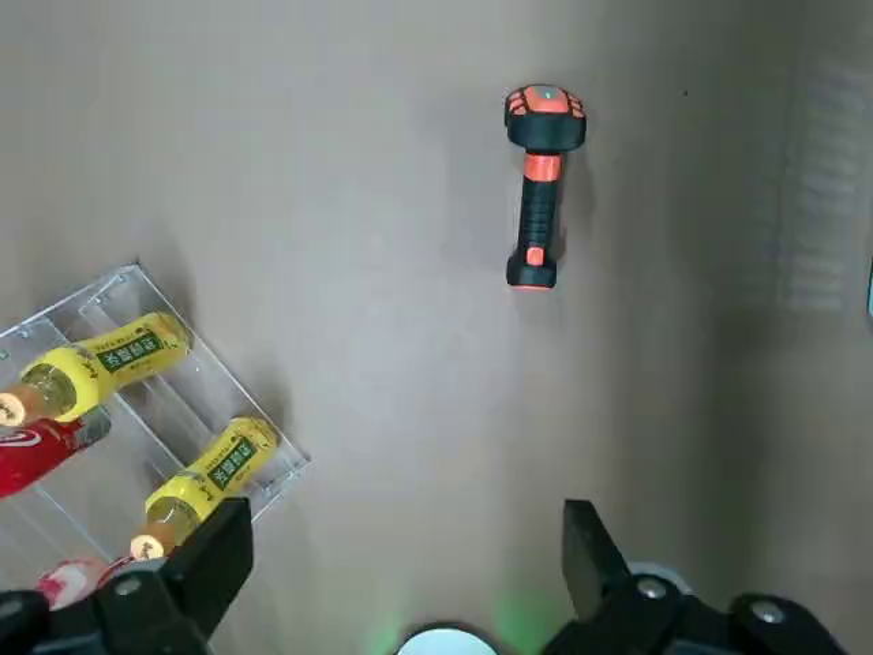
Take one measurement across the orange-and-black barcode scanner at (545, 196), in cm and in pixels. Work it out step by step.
Actual size ≈ 18.9 cm
Edges: (545, 85), (545, 288)
Size in the image = 288 − 85 = 203 px
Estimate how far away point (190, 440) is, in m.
0.655
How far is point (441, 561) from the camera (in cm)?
67.6
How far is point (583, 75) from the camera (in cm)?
52.1
